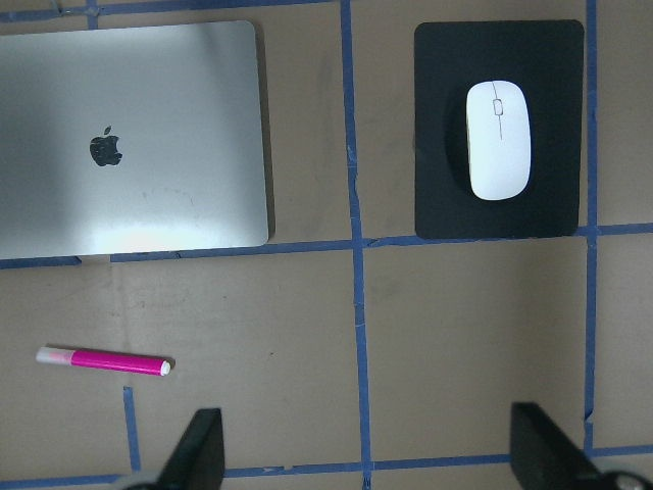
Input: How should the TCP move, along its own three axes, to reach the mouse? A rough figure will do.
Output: Right by 144 mm, up by 149 mm, forward by 299 mm.
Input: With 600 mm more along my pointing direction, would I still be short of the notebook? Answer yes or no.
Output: No.
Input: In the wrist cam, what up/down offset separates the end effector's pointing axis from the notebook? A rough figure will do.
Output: Up by 125 mm.
